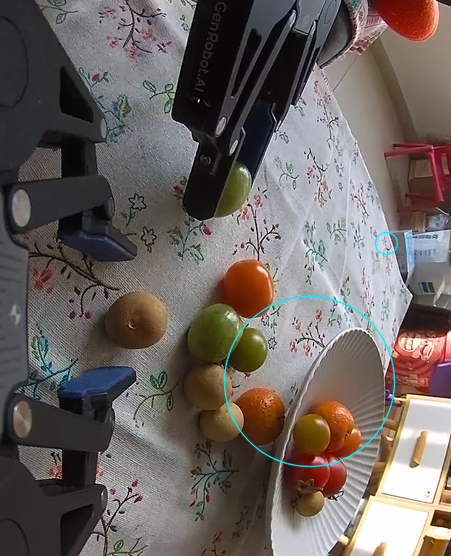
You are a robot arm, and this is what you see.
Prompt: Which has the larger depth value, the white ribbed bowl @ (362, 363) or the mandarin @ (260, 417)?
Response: The white ribbed bowl.

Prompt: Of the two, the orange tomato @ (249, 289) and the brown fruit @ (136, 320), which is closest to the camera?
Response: The brown fruit.

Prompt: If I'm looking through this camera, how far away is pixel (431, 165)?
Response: About 1556 mm.

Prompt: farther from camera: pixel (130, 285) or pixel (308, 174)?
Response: Pixel (308, 174).

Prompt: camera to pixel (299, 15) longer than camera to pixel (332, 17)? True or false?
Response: False.

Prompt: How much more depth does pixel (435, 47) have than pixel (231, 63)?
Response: About 1504 mm.

